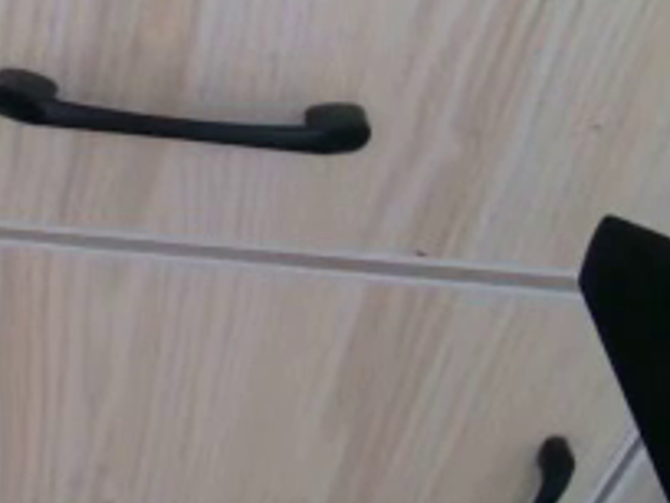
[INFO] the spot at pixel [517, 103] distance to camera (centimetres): 39.0
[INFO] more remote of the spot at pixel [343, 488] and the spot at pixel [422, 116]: spot at pixel [343, 488]
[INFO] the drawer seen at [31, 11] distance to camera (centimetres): 34.0
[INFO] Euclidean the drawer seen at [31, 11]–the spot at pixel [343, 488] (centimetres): 29.4
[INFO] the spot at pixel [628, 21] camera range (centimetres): 37.3
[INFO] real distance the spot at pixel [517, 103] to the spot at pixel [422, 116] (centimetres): 3.2
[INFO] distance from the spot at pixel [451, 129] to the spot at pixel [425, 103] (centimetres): 1.6
